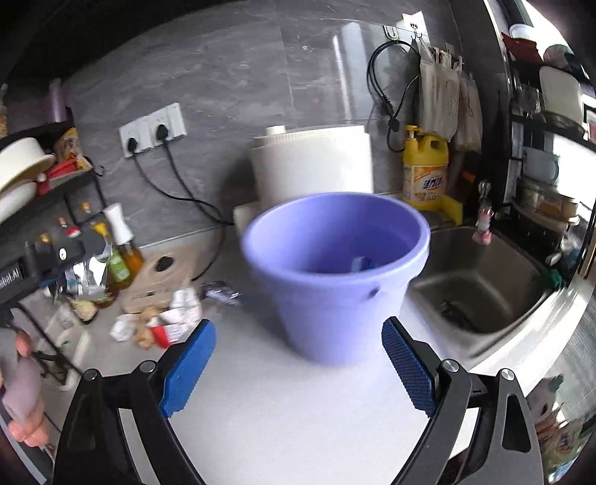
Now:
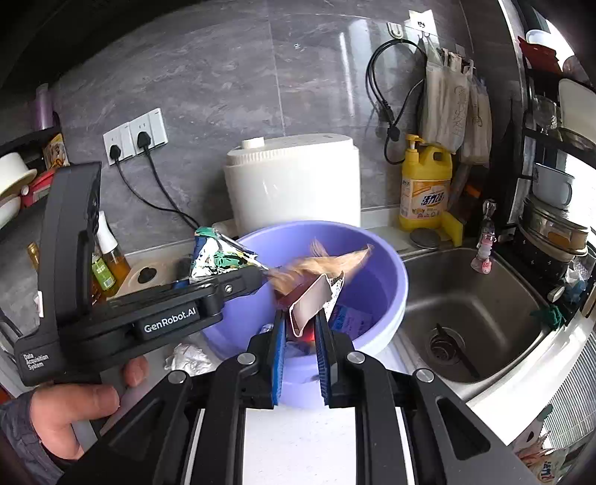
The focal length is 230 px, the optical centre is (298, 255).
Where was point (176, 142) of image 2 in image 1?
[194, 135]
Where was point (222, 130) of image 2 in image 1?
[238, 123]
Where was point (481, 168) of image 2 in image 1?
[474, 155]
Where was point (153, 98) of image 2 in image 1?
[170, 93]
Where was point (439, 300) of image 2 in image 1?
[444, 278]
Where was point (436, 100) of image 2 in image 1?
[430, 93]
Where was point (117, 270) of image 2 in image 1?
[131, 262]
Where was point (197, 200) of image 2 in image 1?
[214, 190]
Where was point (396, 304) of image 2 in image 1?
[420, 240]
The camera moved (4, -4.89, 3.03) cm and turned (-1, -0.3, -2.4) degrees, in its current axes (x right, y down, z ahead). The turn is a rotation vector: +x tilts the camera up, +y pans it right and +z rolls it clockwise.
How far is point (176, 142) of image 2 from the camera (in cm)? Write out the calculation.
Same point in image 1: (194, 135)
Lens distortion: too large to triangulate
Depth ≈ 40.9 cm
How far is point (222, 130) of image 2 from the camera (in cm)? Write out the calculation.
Same point in image 1: (238, 123)
Lens distortion: too large to triangulate
Depth ≈ 41.7 cm
